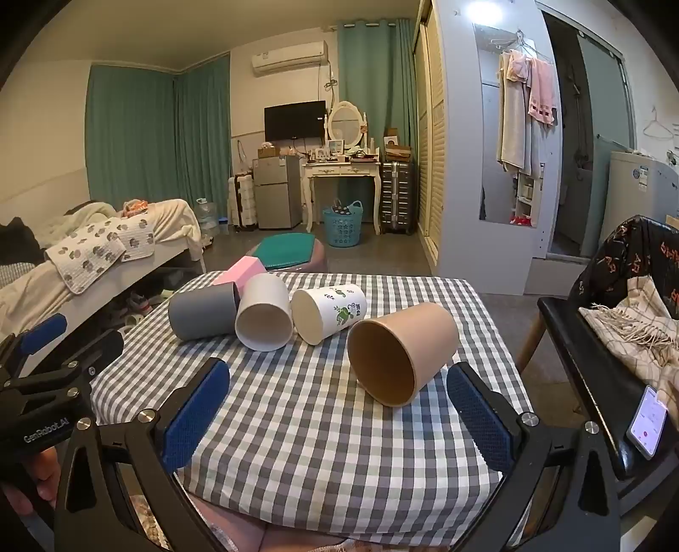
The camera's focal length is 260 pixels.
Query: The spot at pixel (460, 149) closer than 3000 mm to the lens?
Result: Yes
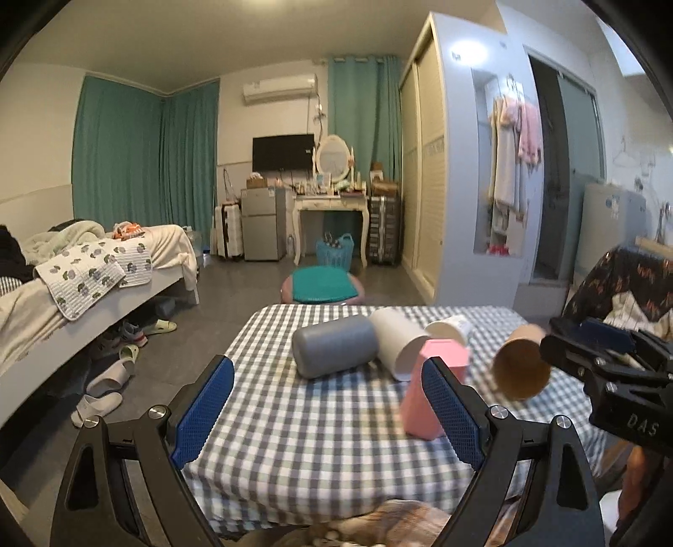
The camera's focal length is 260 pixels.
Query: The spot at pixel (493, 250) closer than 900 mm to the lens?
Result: No
